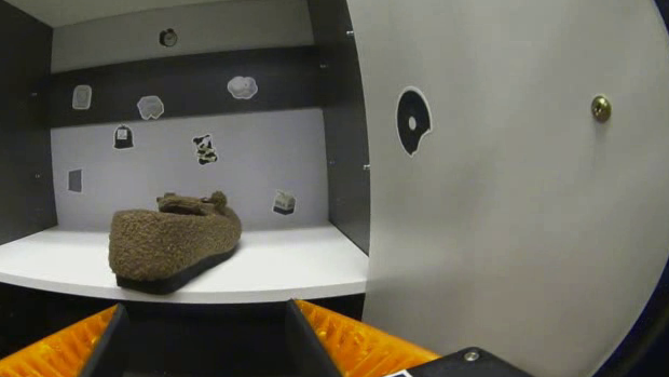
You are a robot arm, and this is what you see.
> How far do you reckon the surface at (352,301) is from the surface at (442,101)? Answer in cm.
26.2
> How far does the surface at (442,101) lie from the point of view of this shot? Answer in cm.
18.9
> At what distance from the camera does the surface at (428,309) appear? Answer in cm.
21.6
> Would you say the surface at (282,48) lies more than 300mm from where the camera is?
yes
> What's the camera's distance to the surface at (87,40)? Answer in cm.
45.3
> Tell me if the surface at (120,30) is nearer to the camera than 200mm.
no
